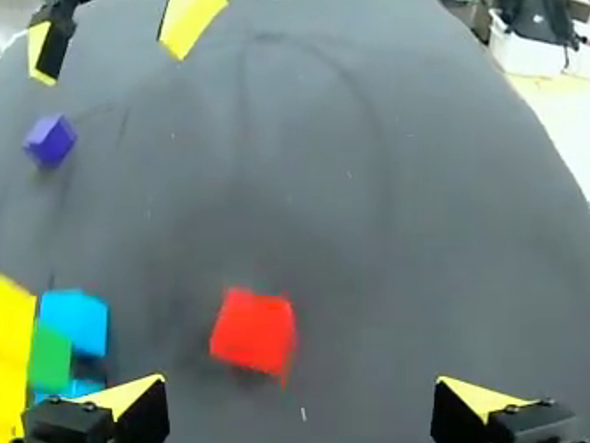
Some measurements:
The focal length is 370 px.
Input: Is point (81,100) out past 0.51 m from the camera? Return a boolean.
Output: false
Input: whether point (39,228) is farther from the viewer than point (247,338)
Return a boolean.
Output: true
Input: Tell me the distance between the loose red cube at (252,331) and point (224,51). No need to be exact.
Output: about 0.28 m
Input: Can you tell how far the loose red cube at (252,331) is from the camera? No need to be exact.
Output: about 0.16 m
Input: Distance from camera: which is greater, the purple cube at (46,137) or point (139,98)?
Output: point (139,98)
